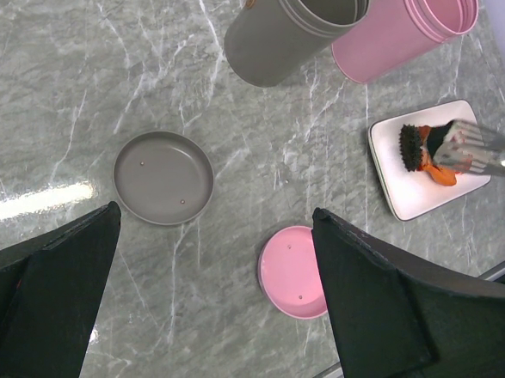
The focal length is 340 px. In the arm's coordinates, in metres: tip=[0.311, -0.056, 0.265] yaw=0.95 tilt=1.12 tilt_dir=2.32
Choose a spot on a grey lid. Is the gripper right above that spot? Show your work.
Grey lid: pixel (163, 178)
Where the gripper would land: (142, 229)
Gap right in the image ~ 0.019 m
Gap up in the image ~ 0.059 m
Image right, in the arm's axes = (cos(yaw), sin(yaw)) = (cos(0.95), sin(0.95)) = (0.582, 0.813)
Image up, in the arm's axes = (-sin(yaw), cos(yaw)) = (-0.813, 0.582)
Move = gap right * image right + gap up * image up = 0.019 * (0.582, 0.813) + 0.059 * (-0.813, 0.582) = (-0.037, 0.050) m
Goal = tip + move = (0.311, -0.056) + (-0.037, 0.050) = (0.274, -0.006) m
Distance to move = sqrt((-0.037)**2 + 0.050**2) = 0.062 m
Lined up (within 0.02 m)? 0.062 >= 0.02, so no
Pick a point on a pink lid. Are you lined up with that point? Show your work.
Pink lid: pixel (290, 270)
Where the gripper would land: (142, 229)
Gap right in the image ~ 0.188 m
Gap up in the image ~ -0.048 m
Image right, in the arm's axes = (cos(yaw), sin(yaw)) = (cos(0.95), sin(0.95)) = (0.582, 0.813)
Image up, in the arm's axes = (-sin(yaw), cos(yaw)) = (-0.813, 0.582)
Move = gap right * image right + gap up * image up = 0.188 * (0.582, 0.813) + (-0.048) * (-0.813, 0.582) = (0.148, 0.125) m
Goal = tip + move = (0.311, -0.056) + (0.148, 0.125) = (0.459, 0.069) m
Distance to move = sqrt(0.148**2 + 0.125**2) = 0.194 m
Lined up (within 0.02 m)? 0.194 >= 0.02, so no
